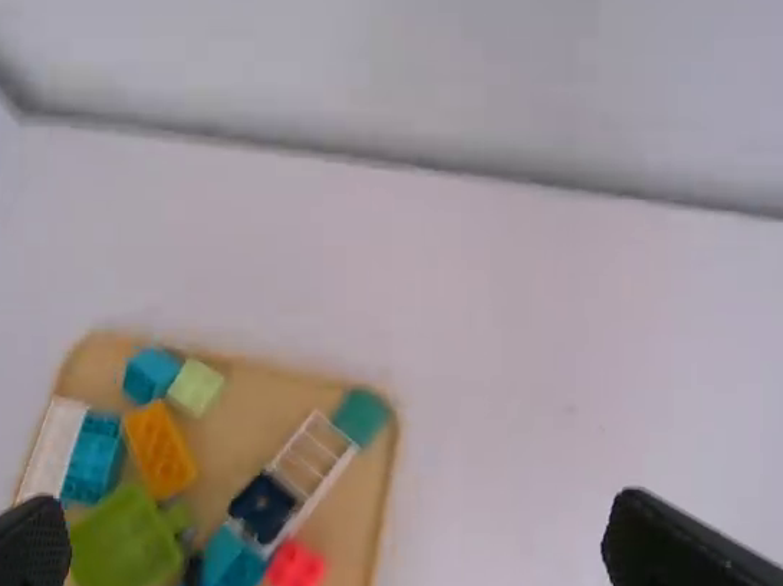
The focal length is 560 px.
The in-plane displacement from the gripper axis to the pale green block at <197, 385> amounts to 101 millimeters left and 150 millimeters down.
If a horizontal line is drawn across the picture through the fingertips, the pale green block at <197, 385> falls above it.
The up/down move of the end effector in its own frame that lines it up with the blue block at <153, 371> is 142 millimeters down.
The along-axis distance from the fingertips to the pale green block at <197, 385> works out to 276 millimeters.
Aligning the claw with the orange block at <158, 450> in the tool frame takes 126 millimeters left and 185 millimeters down.
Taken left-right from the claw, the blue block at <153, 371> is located 135 millimeters left.
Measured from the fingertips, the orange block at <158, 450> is 332 millimeters away.
